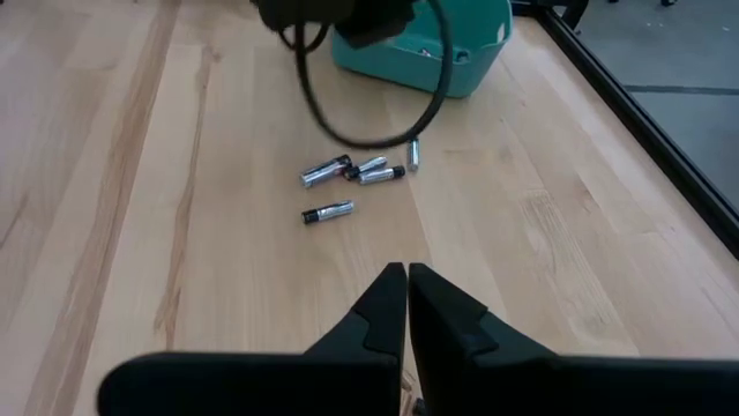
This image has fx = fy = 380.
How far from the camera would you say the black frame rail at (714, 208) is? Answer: 37.3 cm
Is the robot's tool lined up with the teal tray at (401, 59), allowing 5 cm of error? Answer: No
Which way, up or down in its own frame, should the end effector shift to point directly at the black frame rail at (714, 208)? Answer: Down
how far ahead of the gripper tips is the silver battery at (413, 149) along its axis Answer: 27.3 cm
